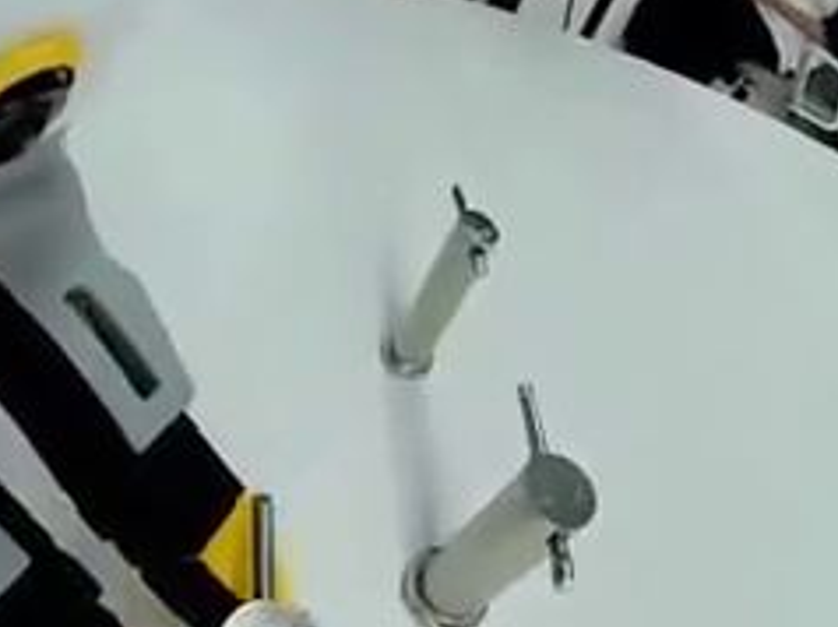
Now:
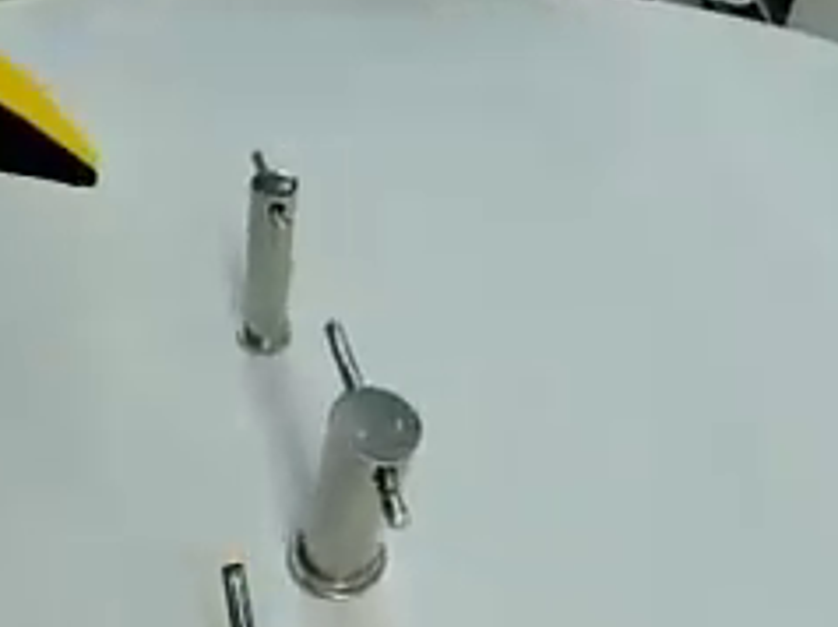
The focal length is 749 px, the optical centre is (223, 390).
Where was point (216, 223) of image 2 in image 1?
[378, 239]
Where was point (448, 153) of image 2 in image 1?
[583, 223]
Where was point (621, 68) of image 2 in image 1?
[738, 180]
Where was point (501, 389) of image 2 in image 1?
[603, 466]
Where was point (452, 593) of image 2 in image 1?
out of view
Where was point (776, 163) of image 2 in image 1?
out of view
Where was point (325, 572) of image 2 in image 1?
[435, 604]
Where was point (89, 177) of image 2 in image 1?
moved
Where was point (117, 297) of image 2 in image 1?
[268, 281]
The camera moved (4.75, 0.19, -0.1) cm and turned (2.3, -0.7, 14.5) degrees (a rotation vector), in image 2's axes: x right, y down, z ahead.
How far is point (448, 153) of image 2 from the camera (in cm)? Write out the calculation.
Same point in image 1: (583, 223)
Lens distortion: too large to triangulate
Depth: about 32.6 cm
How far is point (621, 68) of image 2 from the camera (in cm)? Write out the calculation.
Same point in image 1: (738, 180)
Lens distortion: too large to triangulate
Depth: about 40.9 cm
